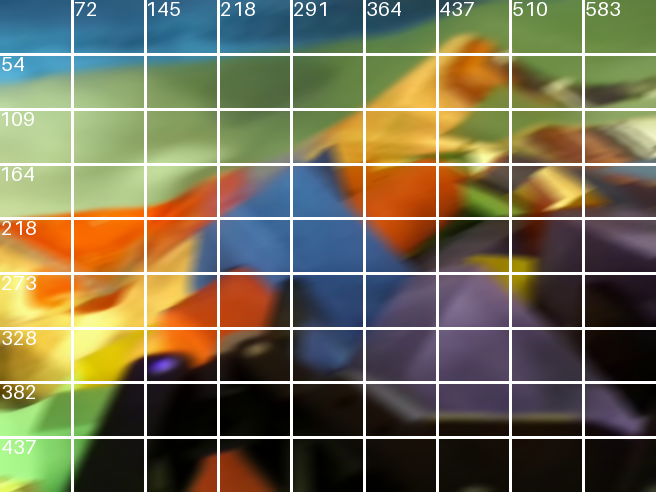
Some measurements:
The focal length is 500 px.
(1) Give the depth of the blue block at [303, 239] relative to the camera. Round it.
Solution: About 17cm
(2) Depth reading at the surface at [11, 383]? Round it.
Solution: About 37cm
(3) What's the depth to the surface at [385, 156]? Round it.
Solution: About 34cm
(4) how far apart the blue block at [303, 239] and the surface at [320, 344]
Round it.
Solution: About 4cm
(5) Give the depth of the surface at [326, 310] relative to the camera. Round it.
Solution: About 17cm
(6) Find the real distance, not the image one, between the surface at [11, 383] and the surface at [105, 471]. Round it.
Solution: About 36cm
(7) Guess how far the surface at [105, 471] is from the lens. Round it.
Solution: About 8cm
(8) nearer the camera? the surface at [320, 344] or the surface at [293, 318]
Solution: The surface at [293, 318]
